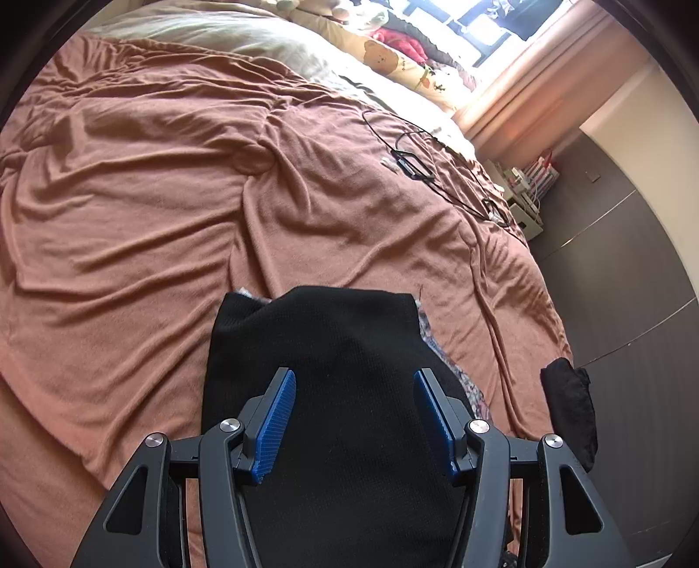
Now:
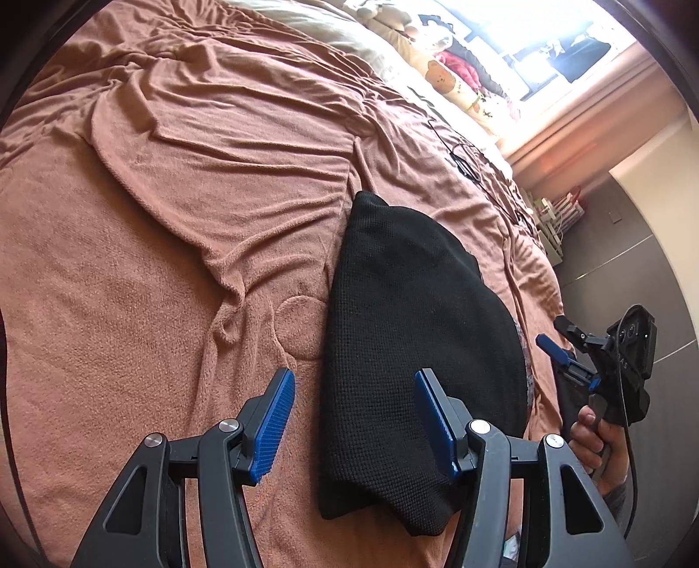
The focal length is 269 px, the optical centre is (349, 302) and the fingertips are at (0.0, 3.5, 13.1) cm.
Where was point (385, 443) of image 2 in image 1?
out of view
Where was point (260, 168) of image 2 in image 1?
[111, 301]
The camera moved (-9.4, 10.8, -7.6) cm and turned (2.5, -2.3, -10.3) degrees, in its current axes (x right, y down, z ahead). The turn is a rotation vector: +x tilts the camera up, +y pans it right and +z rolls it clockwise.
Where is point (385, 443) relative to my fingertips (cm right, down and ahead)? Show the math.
Match in image 1: out of view, so can't triangulate
Depth: about 15.9 cm
Right of the camera: about 2.3 cm
Down from the camera: about 9.2 cm
From the fingertips = (right, down, depth) - fingertips = (2.3, 9.2, 15.9) - (0.0, 3.5, 13.1) = (2.3, 5.7, 2.8) cm
Between the fingers? no
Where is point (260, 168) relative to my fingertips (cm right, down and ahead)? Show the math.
Match in image 1: (111, 301)
Lens distortion: too large to triangulate
Depth: about 23.9 cm
Right of the camera: about -9.1 cm
Down from the camera: about -13.7 cm
From the fingertips = (right, down, depth) - fingertips = (-9.1, -13.7, 23.9) - (0.0, 3.5, 13.1) = (-9.1, -17.2, 10.8) cm
Between the fingers? no
